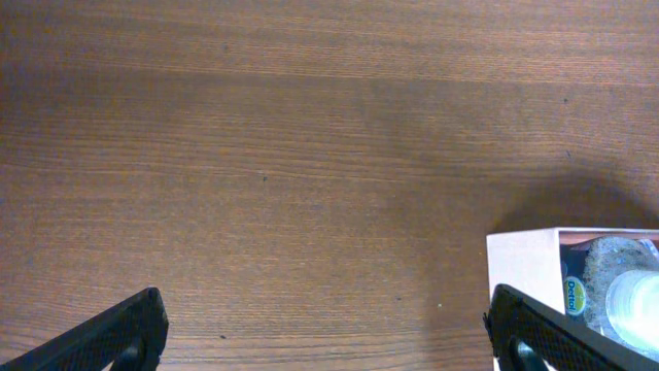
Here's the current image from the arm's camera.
How far into the scene is the point at (176,30), counting from the camera in cm?
approx. 34.5 cm
Looking at this photo, what's the depth of the point at (203,63) in cm?
approx. 33.7 cm
Quick one: depth of the point at (211,326) in cm?
approx. 28.6 cm
What distance is the point at (163,244) from the camera at in cm?
approx. 29.9 cm
